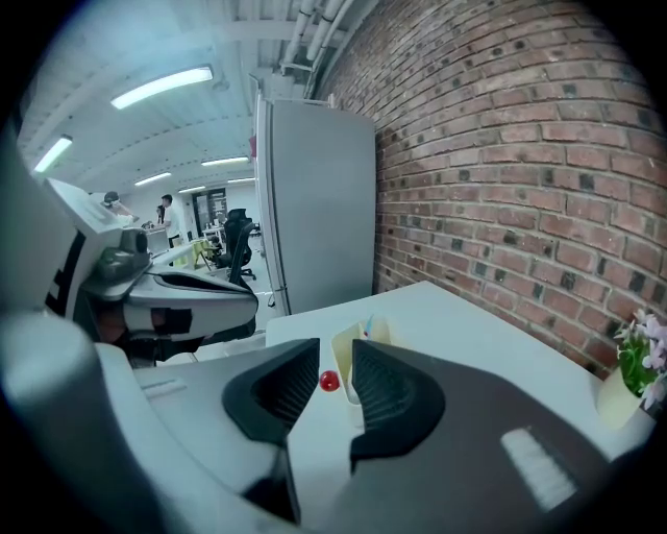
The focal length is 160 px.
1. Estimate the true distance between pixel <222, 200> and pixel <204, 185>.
68 centimeters
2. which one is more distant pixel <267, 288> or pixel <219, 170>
pixel <219, 170>
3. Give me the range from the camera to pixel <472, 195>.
38 centimeters
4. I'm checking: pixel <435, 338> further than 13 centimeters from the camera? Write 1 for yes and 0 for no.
1
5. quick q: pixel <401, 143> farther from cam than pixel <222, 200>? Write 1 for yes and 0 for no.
0
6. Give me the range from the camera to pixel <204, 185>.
329 centimeters
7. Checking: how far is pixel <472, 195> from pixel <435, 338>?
44 centimeters
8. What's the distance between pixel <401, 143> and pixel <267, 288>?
225 centimeters
